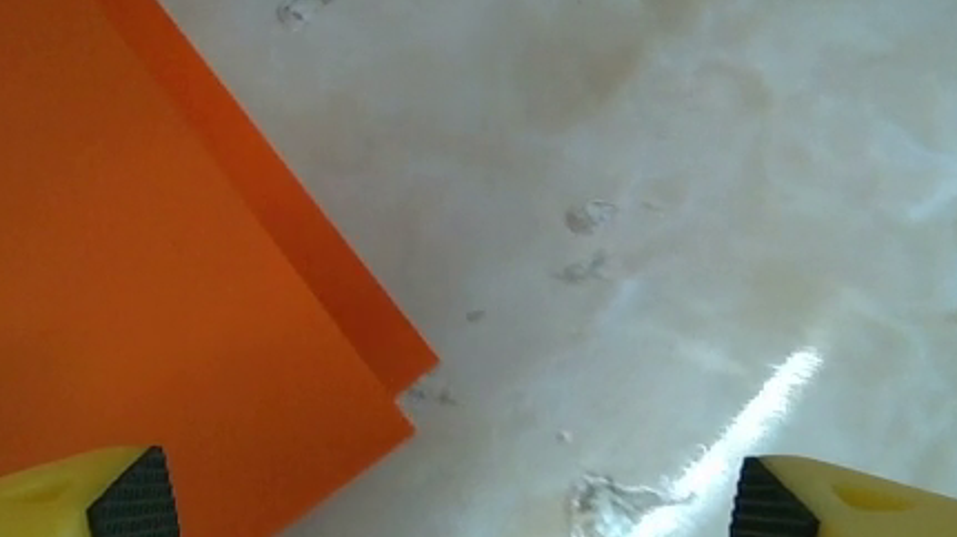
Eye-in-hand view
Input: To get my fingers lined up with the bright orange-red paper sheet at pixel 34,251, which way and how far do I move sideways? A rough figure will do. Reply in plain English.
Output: Approximately 0.06 m to the left.
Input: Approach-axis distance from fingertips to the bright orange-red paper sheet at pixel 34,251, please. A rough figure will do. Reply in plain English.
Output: It's 0.04 m.
